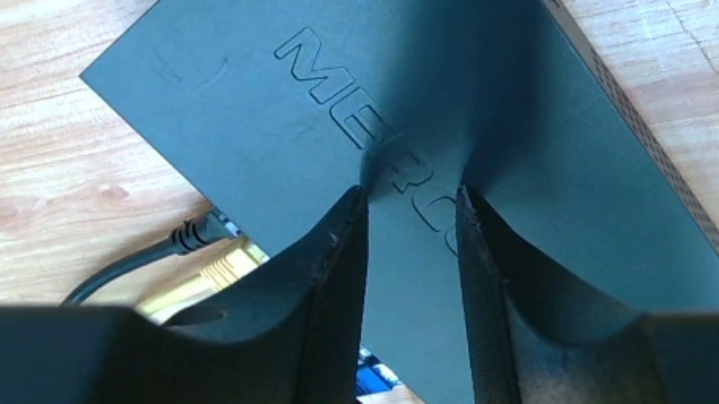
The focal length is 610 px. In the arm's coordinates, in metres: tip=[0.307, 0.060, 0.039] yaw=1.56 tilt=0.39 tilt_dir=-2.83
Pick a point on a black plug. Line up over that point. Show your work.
Black plug: at (196, 234)
Going straight down, the gripper lands at: (413, 200)
Error right in the picture ≈ -0.068 m
Error up in the picture ≈ -0.028 m
Picture right, in the arm's axes = (cos(yaw), sin(yaw)) = (cos(1.56), sin(1.56)) = (0.011, 1.000)
Picture up, in the arm's axes = (-sin(yaw), cos(yaw)) = (-1.000, 0.011)
Move = error right × picture right + error up × picture up = -0.068 × (0.011, 1.000) + (-0.028) × (-1.000, 0.011) = (0.027, -0.068) m
Target = tip + move = (0.307, 0.060) + (0.027, -0.068) = (0.334, -0.008) m
Length of the move = √(0.027² + (-0.068)²) = 0.073 m
Lined up already (within 0.02 m)? 0.073 ≥ 0.02, so no
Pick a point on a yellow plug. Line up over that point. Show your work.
Yellow plug: at (227, 261)
Going straight down, the gripper lands at: (413, 200)
Error right in the picture ≈ -0.058 m
Error up in the picture ≈ -0.034 m
Picture right, in the arm's axes = (cos(yaw), sin(yaw)) = (cos(1.56), sin(1.56)) = (0.011, 1.000)
Picture up, in the arm's axes = (-sin(yaw), cos(yaw)) = (-1.000, 0.011)
Move = error right × picture right + error up × picture up = -0.058 × (0.011, 1.000) + (-0.034) × (-1.000, 0.011) = (0.033, -0.058) m
Target = tip + move = (0.307, 0.060) + (0.033, -0.058) = (0.340, 0.002) m
Length of the move = √(0.033² + (-0.058)²) = 0.067 m
Lined up already (within 0.02 m)? 0.067 ≥ 0.02, so no
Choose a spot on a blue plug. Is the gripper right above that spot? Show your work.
Blue plug: at (377, 376)
Going straight down, the gripper lands at: (413, 200)
Error right in the picture ≈ -0.014 m
Error up in the picture ≈ -0.078 m
Picture right, in the arm's axes = (cos(yaw), sin(yaw)) = (cos(1.56), sin(1.56)) = (0.011, 1.000)
Picture up, in the arm's axes = (-sin(yaw), cos(yaw)) = (-1.000, 0.011)
Move = error right × picture right + error up × picture up = -0.014 × (0.011, 1.000) + (-0.078) × (-1.000, 0.011) = (0.078, -0.015) m
Target = tip + move = (0.307, 0.060) + (0.078, -0.015) = (0.385, 0.045) m
Length of the move = √(0.078² + (-0.015)²) = 0.079 m
Lined up (within 0.02 m)? 0.079 ≥ 0.02, so no
